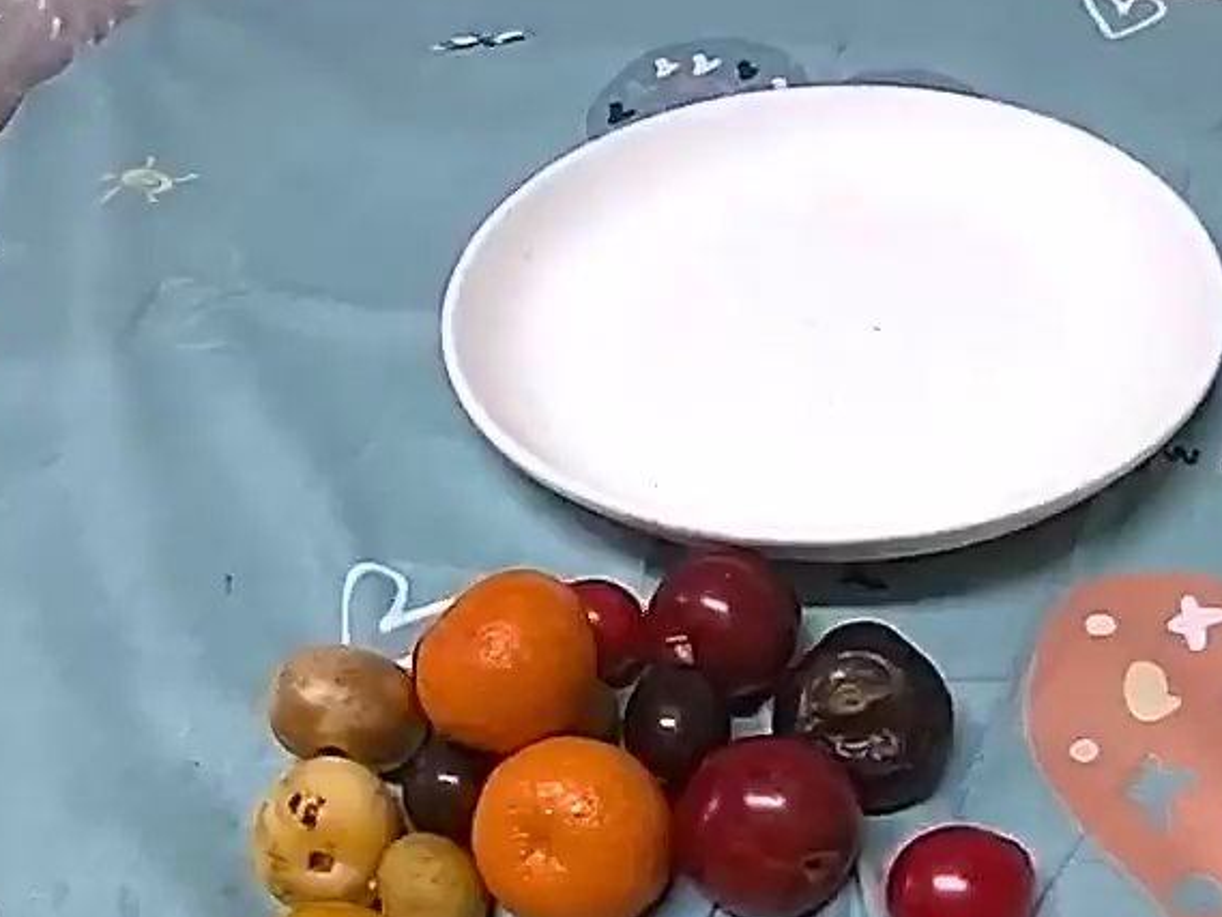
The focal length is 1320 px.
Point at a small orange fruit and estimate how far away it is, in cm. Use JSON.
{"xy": [574, 842], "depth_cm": 28.4}
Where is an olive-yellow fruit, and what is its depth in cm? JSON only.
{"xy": [325, 823], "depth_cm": 29.8}
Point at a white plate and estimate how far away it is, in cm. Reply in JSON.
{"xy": [849, 318], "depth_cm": 44.2}
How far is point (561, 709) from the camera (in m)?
0.302
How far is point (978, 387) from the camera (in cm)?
41.4
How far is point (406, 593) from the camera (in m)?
0.381
